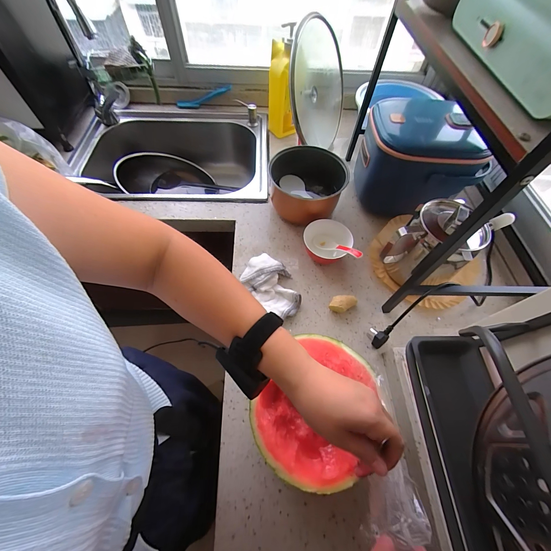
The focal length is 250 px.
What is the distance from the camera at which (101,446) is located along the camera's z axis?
17.7 cm

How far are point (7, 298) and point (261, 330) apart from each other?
19.2cm

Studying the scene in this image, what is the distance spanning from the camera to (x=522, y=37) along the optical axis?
299 millimetres

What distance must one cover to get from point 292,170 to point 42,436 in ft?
2.268

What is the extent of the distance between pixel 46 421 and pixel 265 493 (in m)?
0.378

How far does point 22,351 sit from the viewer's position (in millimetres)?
148

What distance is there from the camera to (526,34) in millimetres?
296

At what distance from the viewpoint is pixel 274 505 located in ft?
1.293

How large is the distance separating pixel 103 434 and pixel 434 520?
45.0cm

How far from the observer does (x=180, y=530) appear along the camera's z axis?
32.5 cm

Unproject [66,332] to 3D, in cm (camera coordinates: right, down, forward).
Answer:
(-14.0, 3.8, 17.1)

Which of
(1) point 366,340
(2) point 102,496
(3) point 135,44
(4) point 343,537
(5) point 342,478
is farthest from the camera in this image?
(3) point 135,44

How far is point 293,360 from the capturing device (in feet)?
0.849

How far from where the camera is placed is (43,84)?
2.344 feet

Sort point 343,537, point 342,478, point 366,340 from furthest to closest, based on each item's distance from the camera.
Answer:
point 366,340, point 343,537, point 342,478

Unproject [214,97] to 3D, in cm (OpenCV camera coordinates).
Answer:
(-21.8, -63.9, 91.3)

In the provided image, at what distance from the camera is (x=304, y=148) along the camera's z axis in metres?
0.664

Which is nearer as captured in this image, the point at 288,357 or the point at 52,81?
the point at 288,357

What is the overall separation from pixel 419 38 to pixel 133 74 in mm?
770

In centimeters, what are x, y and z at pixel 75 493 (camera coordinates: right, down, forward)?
(-12.3, 13.4, 15.7)

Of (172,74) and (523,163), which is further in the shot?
(172,74)

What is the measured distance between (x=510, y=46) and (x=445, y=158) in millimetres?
230
